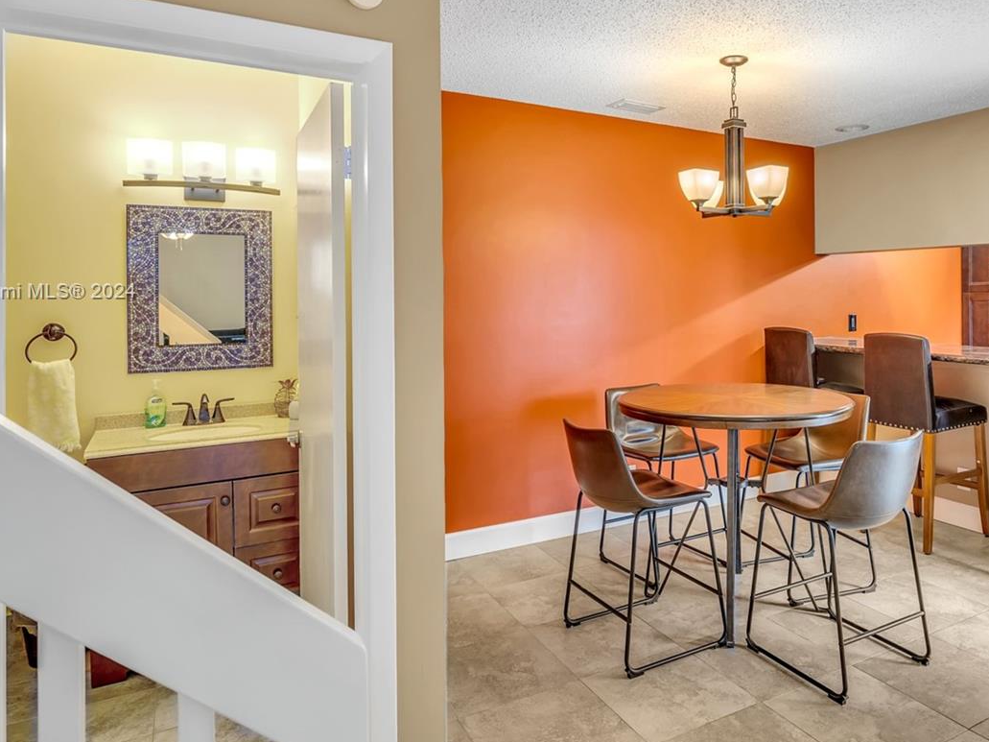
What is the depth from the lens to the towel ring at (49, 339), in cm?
289.5
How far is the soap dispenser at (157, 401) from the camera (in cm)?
302.7
